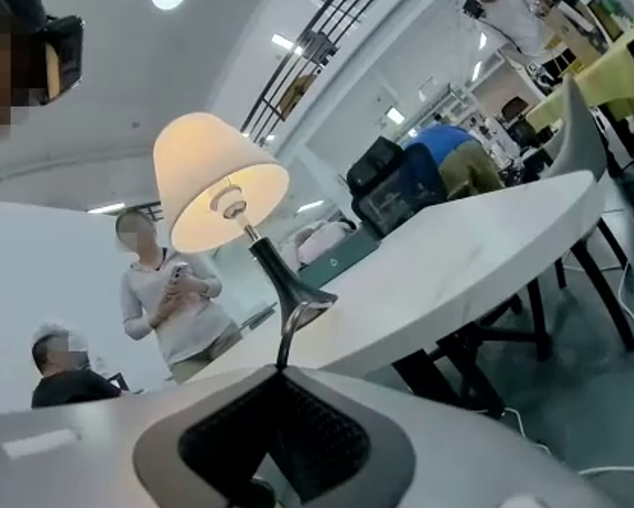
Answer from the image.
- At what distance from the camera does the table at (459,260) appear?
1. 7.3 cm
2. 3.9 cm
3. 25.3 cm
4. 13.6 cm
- 4
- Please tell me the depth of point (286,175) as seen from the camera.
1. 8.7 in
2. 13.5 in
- 2
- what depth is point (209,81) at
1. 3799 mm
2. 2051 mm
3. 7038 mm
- 1
